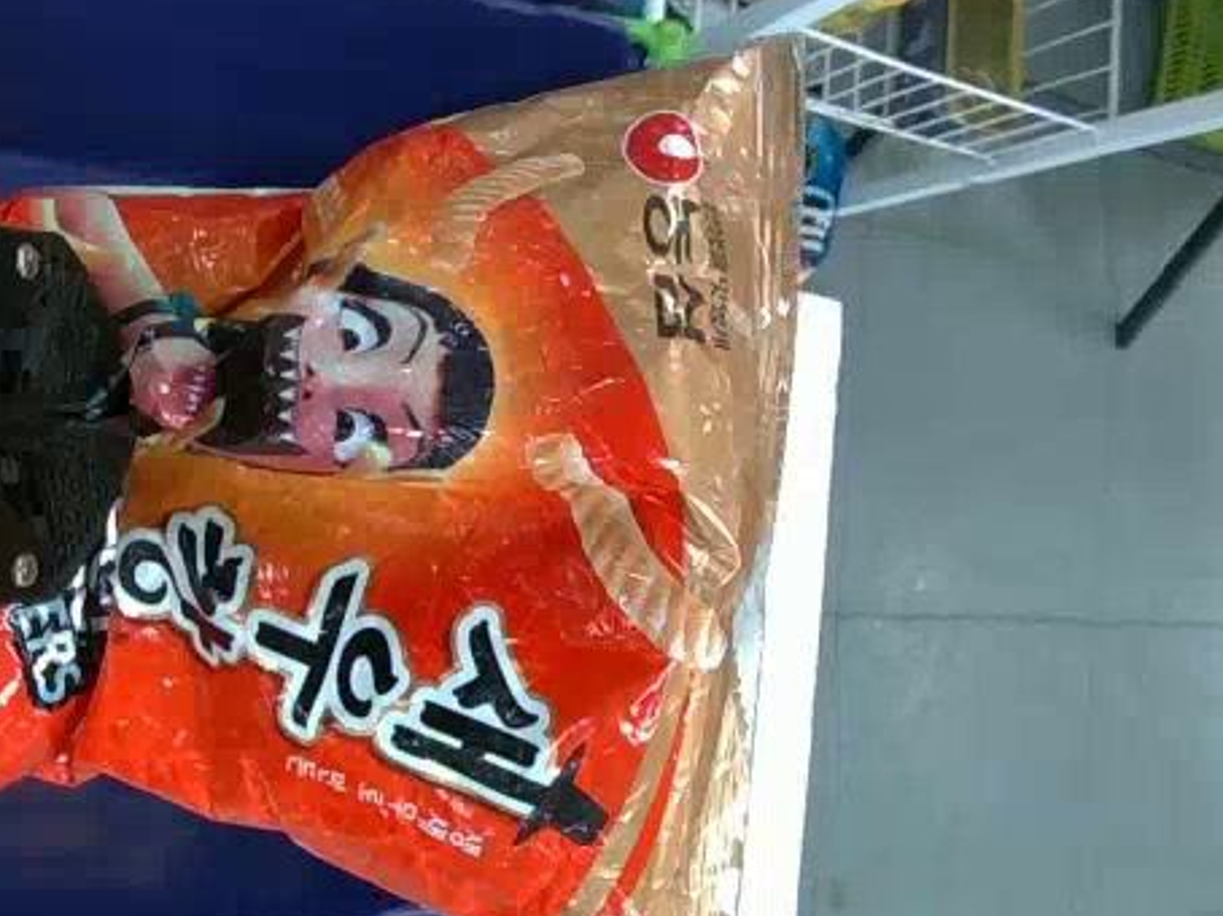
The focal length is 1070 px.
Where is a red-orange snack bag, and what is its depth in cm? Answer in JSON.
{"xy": [448, 515], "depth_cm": 16.7}
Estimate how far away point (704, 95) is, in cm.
17.5
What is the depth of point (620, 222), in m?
0.165
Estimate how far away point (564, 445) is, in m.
0.158
